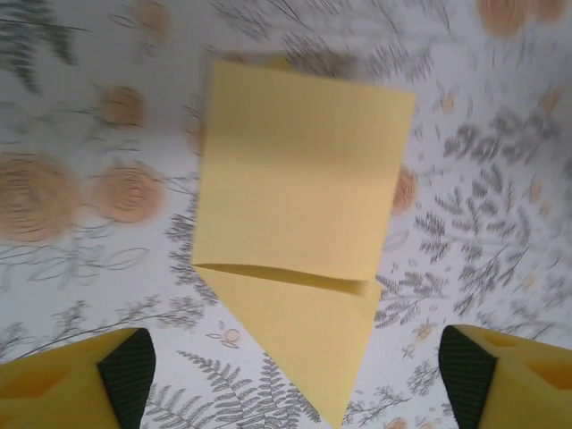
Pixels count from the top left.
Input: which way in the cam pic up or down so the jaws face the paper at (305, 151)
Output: Up
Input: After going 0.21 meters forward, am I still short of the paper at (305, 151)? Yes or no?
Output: No
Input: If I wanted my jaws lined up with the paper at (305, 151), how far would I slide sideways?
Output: Right 0.006 meters
